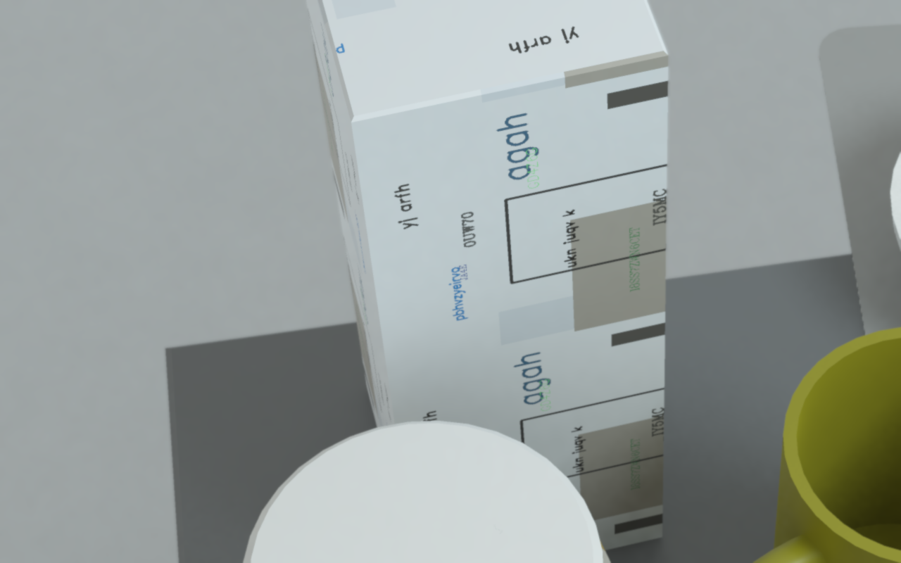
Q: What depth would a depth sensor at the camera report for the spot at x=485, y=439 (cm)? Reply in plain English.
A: Measured from the camera, the spot at x=485, y=439 is 52 cm away.
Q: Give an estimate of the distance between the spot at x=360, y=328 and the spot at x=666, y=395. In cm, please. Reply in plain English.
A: The vector from the spot at x=360, y=328 to the spot at x=666, y=395 has a length of 9 cm.
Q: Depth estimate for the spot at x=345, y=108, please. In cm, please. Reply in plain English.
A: Looking through the camera, the spot at x=345, y=108 is about 48 cm away.
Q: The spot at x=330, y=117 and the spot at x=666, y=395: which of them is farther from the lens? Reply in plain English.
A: Of the two, the spot at x=330, y=117 and the spot at x=666, y=395, the farther is the spot at x=666, y=395.
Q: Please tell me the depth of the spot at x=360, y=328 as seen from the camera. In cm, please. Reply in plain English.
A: From where the picture was taken, the spot at x=360, y=328 is about 63 cm away.
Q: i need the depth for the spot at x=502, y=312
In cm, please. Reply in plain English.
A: The distance between the camera and the spot at x=502, y=312 comes out to 53 cm.
